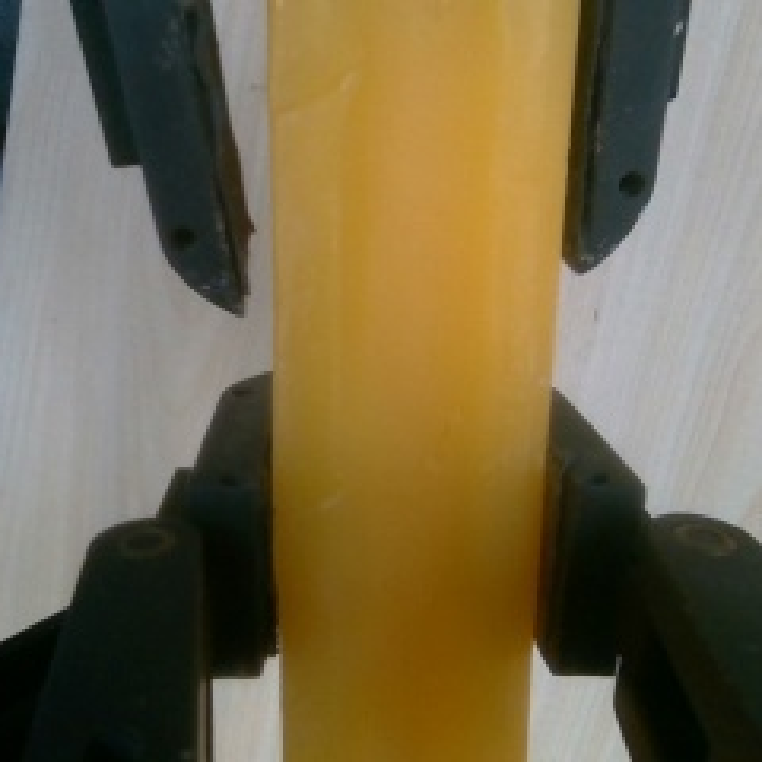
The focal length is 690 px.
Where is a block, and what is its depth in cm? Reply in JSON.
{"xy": [414, 315], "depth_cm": 6.4}
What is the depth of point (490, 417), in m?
0.067
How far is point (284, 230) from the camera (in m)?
0.067
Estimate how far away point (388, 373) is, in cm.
6.5
